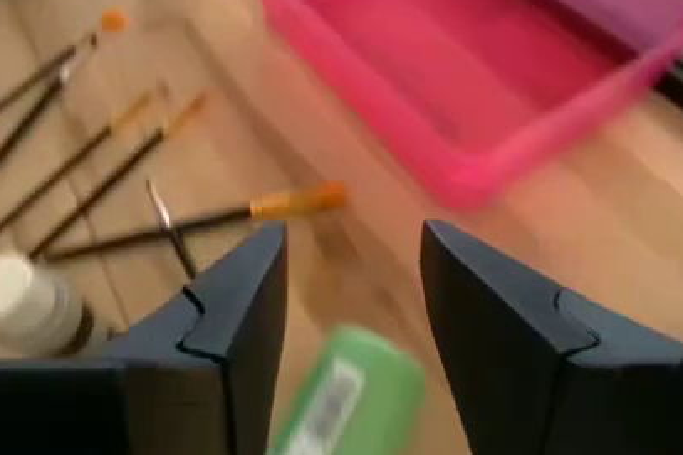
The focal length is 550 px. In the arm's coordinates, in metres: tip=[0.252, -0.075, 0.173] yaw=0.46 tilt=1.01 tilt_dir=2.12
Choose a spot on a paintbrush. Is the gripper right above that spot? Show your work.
Paintbrush: at (286, 203)
Going straight down, the gripper lands at: (386, 406)
Gap right in the image ≈ -0.052 m
Gap up in the image ≈ 0.122 m
Image right, in the arm's axes = (cos(yaw), sin(yaw)) = (cos(0.46), sin(0.46)) = (0.896, 0.444)
Image up, in the arm's axes = (-sin(yaw), cos(yaw)) = (-0.444, 0.896)
Move = gap right × image right + gap up × image up = -0.052 × (0.896, 0.444) + 0.122 × (-0.444, 0.896) = (-0.101, 0.086) m
Target = tip + move = (0.252, -0.075) + (-0.101, 0.086) = (0.151, 0.011) m
Length of the move = √((-0.101)² + 0.086²) = 0.133 m
Lined up (within 0.02 m)? 0.133 ≥ 0.02, so no
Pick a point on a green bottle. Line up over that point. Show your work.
Green bottle: at (359, 397)
Going straight down, the gripper lands at: (386, 406)
Gap right in the image ≈ -0.011 m
Gap up in the image ≈ 0.003 m
Image right, in the arm's axes = (cos(yaw), sin(yaw)) = (cos(0.46), sin(0.46)) = (0.896, 0.444)
Image up, in the arm's axes = (-sin(yaw), cos(yaw)) = (-0.444, 0.896)
Move = gap right × image right + gap up × image up = -0.011 × (0.896, 0.444) + 0.003 × (-0.444, 0.896) = (-0.011, -0.002) m
Target = tip + move = (0.252, -0.075) + (-0.011, -0.002) = (0.241, -0.077) m
Length of the move = √((-0.011)² + (-0.002)²) = 0.011 m
Already lined up (within 0.02 m)? 0.011 < 0.02, so yes
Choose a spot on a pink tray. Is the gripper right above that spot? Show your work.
Pink tray: at (482, 31)
Going straight down, the gripper lands at: (386, 406)
Gap right in the image ≈ 0.089 m
Gap up in the image ≈ 0.268 m
Image right, in the arm's axes = (cos(yaw), sin(yaw)) = (cos(0.46), sin(0.46)) = (0.896, 0.444)
Image up, in the arm's axes = (-sin(yaw), cos(yaw)) = (-0.444, 0.896)
Move = gap right × image right + gap up × image up = 0.089 × (0.896, 0.444) + 0.268 × (-0.444, 0.896) = (-0.039, 0.280) m
Target = tip + move = (0.252, -0.075) + (-0.039, 0.280) = (0.213, 0.205) m
Length of the move = √((-0.039)² + 0.280²) = 0.283 m
Lined up (within 0.02 m)? 0.283 ≥ 0.02, so no
